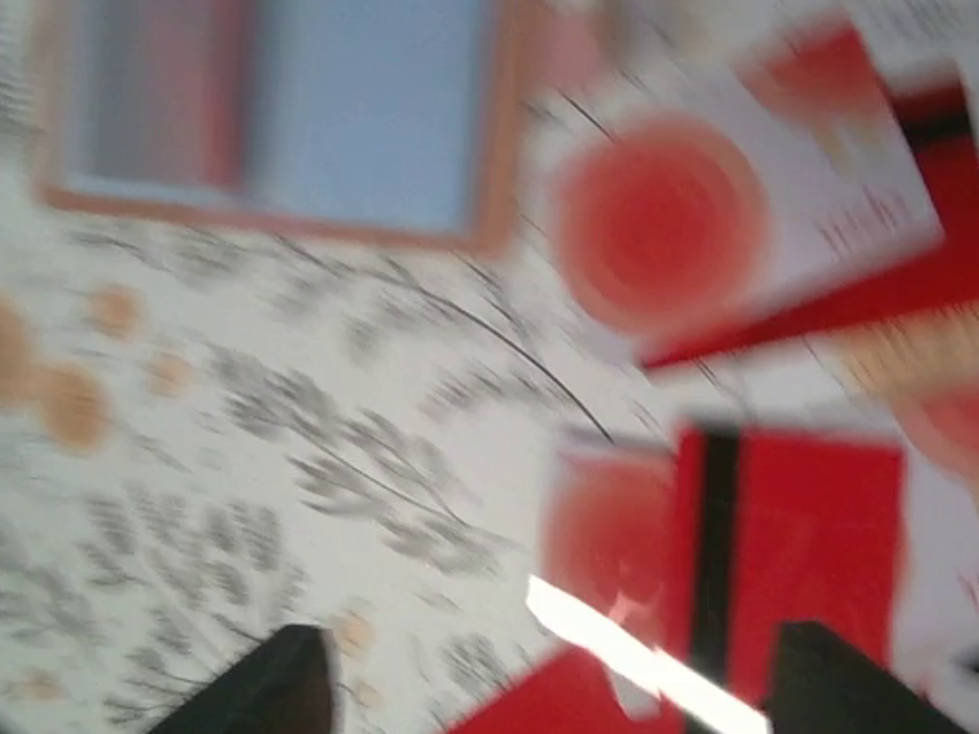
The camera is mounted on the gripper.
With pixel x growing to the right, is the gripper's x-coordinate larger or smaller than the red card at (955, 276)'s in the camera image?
Smaller
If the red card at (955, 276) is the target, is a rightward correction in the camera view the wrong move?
No
